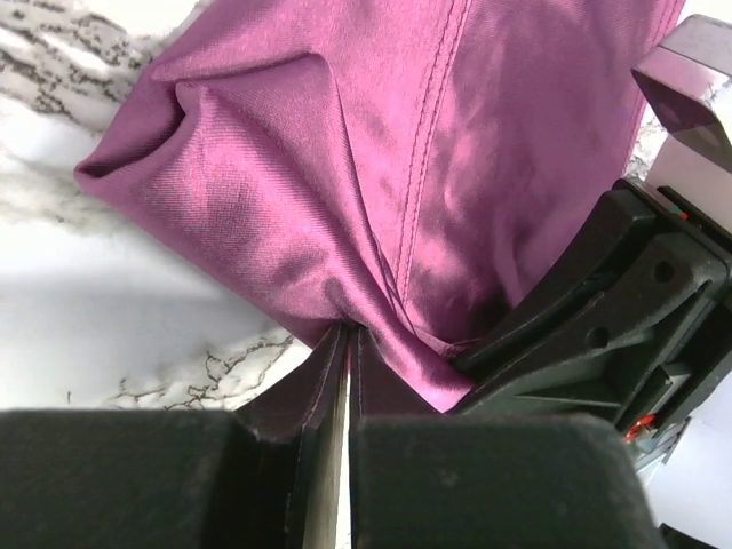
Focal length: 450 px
Q1. Distance of pixel x=81, y=277 relative to pixel x=402, y=62? Answer in millimetres. Answer in JSON.
A1. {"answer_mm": 109}

Q2. What distance is there between pixel x=517, y=256 and pixel x=48, y=138? Answer in millimetres. Answer in JSON.
A2. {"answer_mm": 190}

Q3. Could you estimate how far pixel x=517, y=256 is from the camera? Answer in millimetres. Answer in JSON.
A3. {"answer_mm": 220}

Q4. What is the distance between pixel x=42, y=424 and pixel x=331, y=207, measured point to point? Answer in millimetres. Answer in JSON.
A4. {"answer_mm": 111}

Q5. Range to pixel x=402, y=62? Answer in millimetres. Answer in JSON.
A5. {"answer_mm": 138}

